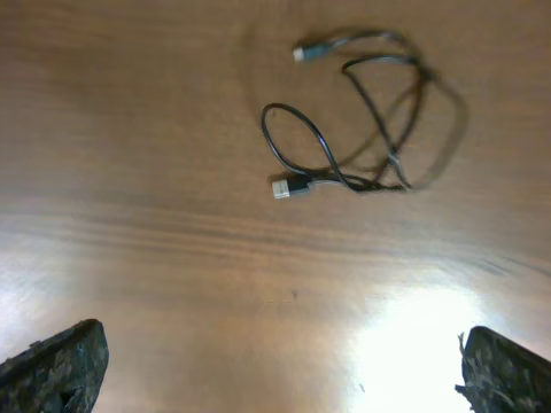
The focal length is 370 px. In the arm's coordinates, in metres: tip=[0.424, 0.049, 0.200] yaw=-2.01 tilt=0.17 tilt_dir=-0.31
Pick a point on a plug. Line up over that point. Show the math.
Plug: at (289, 187)
Going straight down, the gripper lands at: (295, 180)
Offset right in the picture ~ -0.005 m
Offset up in the picture ~ -0.006 m
Picture right, in the arm's axes = (cos(yaw), sin(yaw)) = (cos(-2.01), sin(-2.01)) = (-0.425, -0.905)
Picture up, in the arm's axes = (-sin(yaw), cos(yaw)) = (0.905, -0.425)
Move = offset right * picture right + offset up * picture up = -0.005 * (-0.425, -0.905) + (-0.006) * (0.905, -0.425) = (-0.003, 0.007) m
Target = tip + move = (0.424, 0.049) + (-0.003, 0.007) = (0.421, 0.056) m
Length of the move = sqrt((-0.003)**2 + 0.007**2) = 0.008 m
Lined up already (within 0.02 m)? 0.008 < 0.02, so yes
